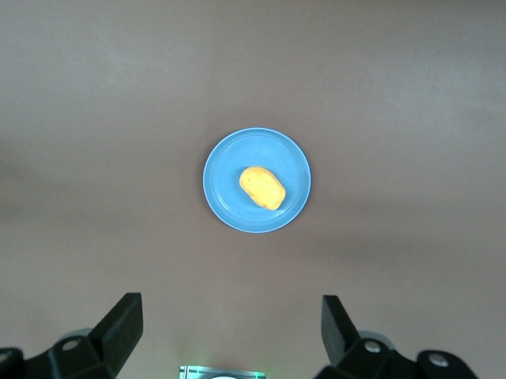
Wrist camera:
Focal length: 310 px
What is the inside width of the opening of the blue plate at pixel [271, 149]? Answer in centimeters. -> 18.4 centimetres
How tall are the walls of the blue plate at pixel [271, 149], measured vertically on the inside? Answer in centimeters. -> 1.5 centimetres
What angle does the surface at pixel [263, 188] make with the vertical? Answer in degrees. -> 84°
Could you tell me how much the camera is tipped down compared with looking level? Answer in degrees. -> 77°
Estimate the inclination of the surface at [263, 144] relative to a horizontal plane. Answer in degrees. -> 7°
